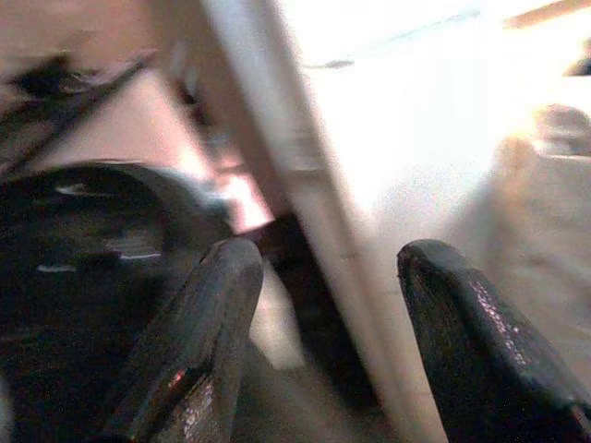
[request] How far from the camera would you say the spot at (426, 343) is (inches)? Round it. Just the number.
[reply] 3
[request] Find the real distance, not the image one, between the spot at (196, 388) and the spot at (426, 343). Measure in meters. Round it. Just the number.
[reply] 0.05
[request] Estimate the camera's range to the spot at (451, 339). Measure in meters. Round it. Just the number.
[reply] 0.07
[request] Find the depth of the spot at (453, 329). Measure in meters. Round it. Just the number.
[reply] 0.07
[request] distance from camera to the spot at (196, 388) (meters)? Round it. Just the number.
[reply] 0.06
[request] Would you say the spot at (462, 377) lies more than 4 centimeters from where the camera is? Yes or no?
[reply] Yes
